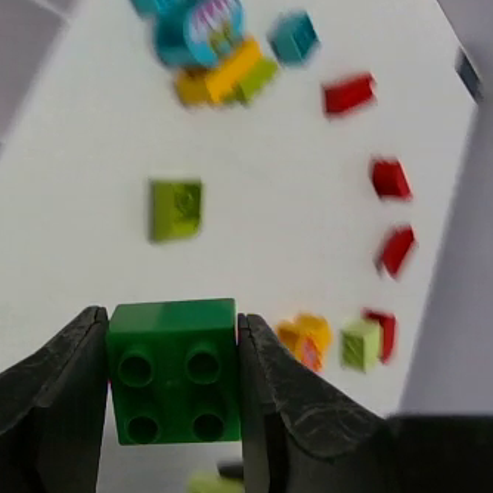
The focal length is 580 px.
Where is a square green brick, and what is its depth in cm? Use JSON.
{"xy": [171, 350], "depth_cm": 13.2}
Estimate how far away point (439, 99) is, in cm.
76.7
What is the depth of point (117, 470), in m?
0.448
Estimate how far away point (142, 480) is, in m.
0.472
